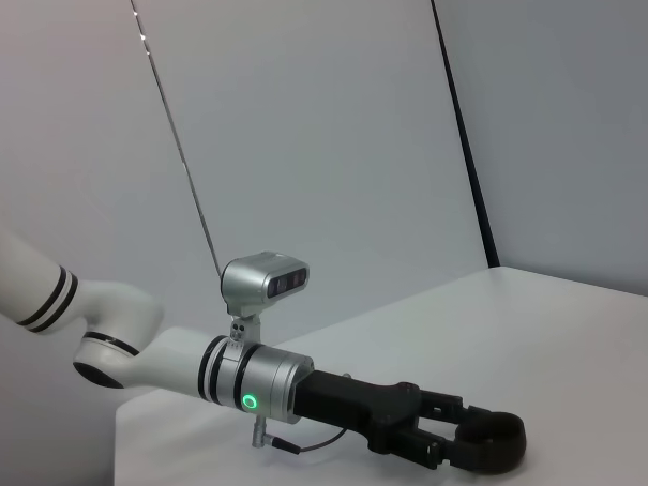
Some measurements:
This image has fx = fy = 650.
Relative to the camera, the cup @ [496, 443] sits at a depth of 18.4 inches.
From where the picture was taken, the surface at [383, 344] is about 31.5 inches away.
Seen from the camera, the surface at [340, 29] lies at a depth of 34.3 inches.
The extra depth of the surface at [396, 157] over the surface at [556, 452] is 17.4 inches.
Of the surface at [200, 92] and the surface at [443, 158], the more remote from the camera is the surface at [443, 158].
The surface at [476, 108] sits 36.2 inches from the camera.
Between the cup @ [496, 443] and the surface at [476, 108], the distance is 22.4 inches.
